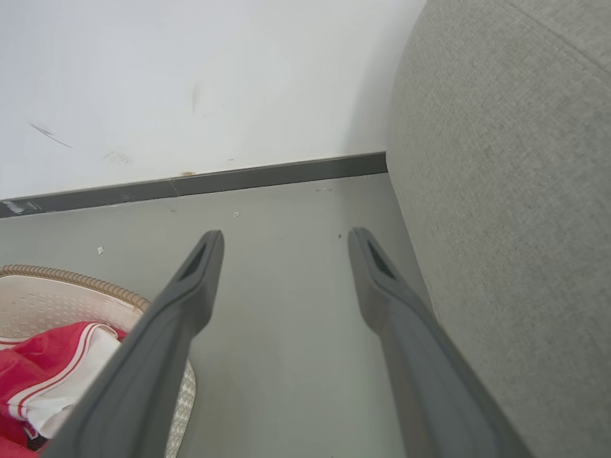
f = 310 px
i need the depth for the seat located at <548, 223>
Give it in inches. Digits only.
6.0
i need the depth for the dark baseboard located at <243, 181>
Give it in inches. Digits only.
22.0
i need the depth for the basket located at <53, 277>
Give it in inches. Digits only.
11.9
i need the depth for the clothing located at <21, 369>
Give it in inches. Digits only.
11.5
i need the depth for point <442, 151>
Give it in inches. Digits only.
9.4
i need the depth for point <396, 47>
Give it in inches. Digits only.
15.4
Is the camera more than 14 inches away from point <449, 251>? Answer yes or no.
No
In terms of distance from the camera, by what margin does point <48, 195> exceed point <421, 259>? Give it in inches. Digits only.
9.2
